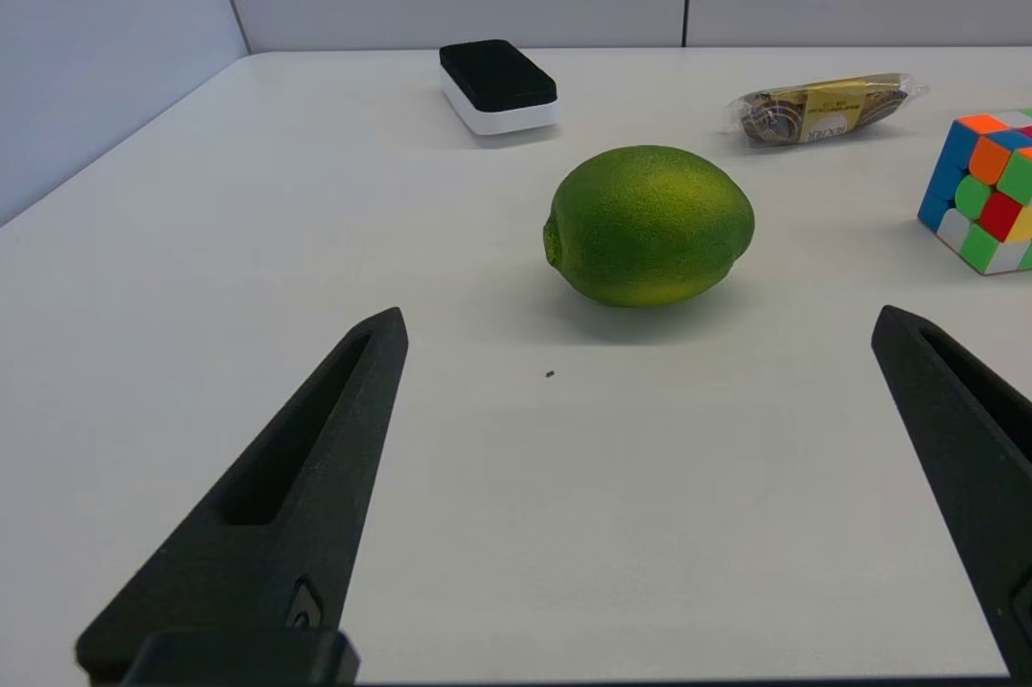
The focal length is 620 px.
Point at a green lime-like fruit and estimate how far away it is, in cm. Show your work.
Location: (648, 224)
Opposite edges: (544, 226), (754, 226)
Apparent span = 754 - 544 = 210 px
True span ~ 8.6 cm
Depth = focal length * true span / apparent span = 620 * 8.6 / 210 = 25.4 cm
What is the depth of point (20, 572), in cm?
18.6
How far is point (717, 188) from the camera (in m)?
0.244
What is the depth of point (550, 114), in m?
0.413
